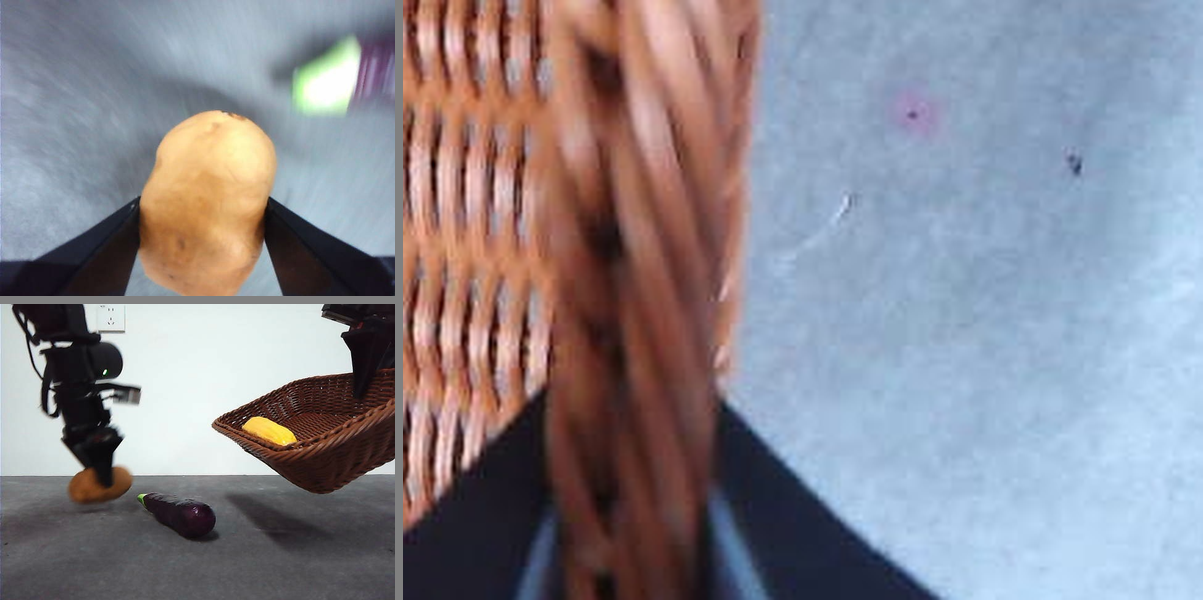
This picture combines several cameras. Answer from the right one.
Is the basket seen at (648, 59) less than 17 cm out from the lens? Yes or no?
yes
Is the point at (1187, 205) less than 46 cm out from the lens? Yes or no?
yes
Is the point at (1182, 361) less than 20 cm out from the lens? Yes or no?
no
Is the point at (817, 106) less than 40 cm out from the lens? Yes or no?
yes
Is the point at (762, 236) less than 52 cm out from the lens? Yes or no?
yes
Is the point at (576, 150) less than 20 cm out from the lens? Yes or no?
yes
